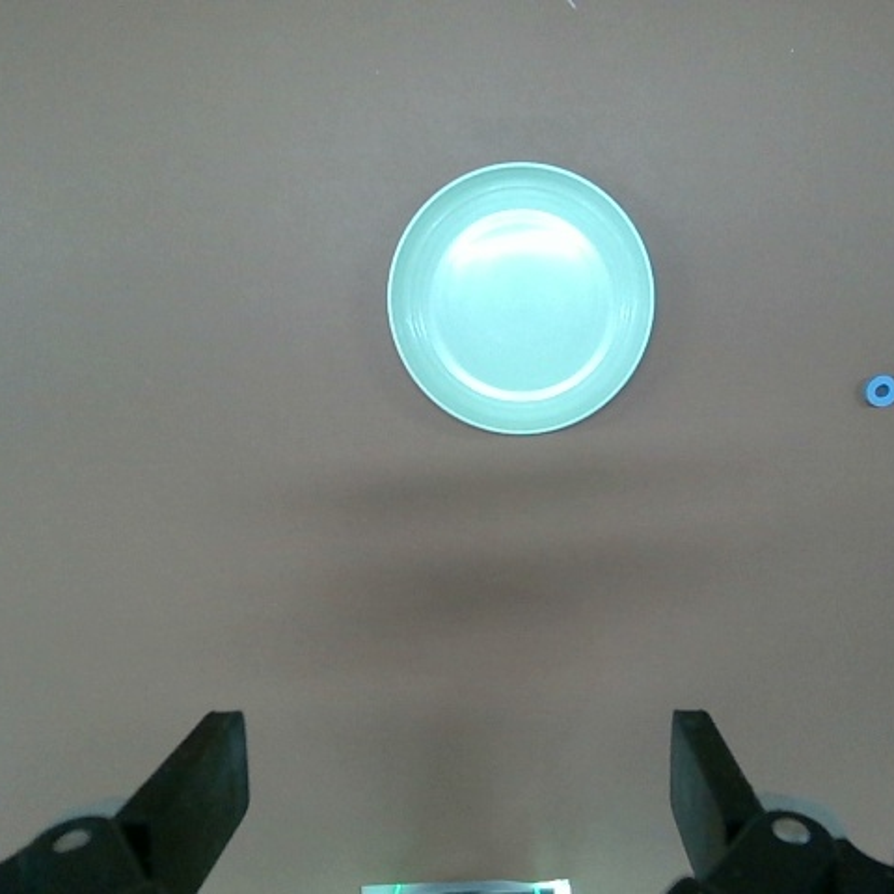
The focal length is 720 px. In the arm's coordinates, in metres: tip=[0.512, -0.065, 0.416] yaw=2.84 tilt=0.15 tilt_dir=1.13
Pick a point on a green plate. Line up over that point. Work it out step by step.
Green plate: pixel (522, 298)
Spot straight below the gripper: (503, 413)
Gap right in the picture ≈ 0.015 m
Gap up in the picture ≈ 0.085 m
Picture right, in the arm's axes = (cos(yaw), sin(yaw)) = (cos(2.84), sin(2.84)) = (-0.955, 0.297)
Picture up, in the arm's axes = (-sin(yaw), cos(yaw)) = (-0.297, -0.955)
Move = gap right × picture right + gap up × picture up = 0.015 × (-0.955, 0.297) + 0.085 × (-0.297, -0.955) = (-0.040, -0.077) m
Target = tip + move = (0.512, -0.065) + (-0.040, -0.077) = (0.472, -0.142) m
Distance to move = √((-0.040)² + (-0.077)²) = 0.087 m
Already lined up (within 0.02 m)? 0.087 ≥ 0.02, so no
